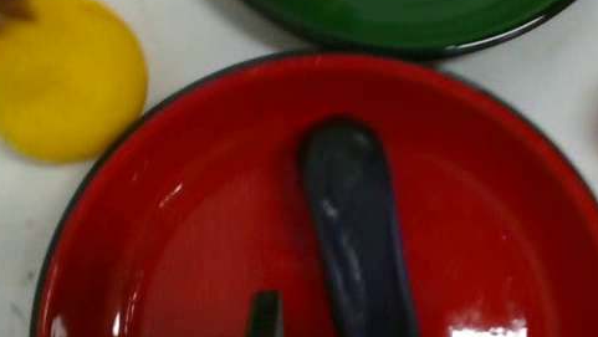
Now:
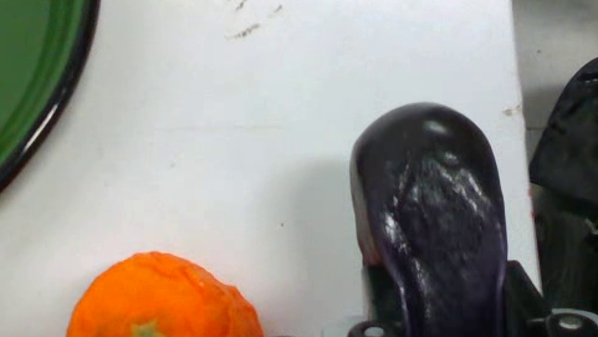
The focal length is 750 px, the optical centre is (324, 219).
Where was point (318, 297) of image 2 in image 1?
out of view
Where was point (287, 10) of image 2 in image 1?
out of view
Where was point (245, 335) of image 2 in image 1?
out of view
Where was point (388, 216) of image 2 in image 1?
out of view
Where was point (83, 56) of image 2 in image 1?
out of view
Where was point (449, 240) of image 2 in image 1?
out of view
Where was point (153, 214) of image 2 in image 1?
out of view
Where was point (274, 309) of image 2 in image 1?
out of view
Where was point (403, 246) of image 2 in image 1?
out of view
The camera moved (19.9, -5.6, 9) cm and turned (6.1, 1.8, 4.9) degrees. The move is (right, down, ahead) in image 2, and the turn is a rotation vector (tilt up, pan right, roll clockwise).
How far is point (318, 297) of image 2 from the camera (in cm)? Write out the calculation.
In image 1: out of view, so can't triangulate
Depth: about 26.1 cm
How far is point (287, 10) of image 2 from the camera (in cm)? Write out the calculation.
In image 1: out of view, so can't triangulate
Depth: about 28.9 cm
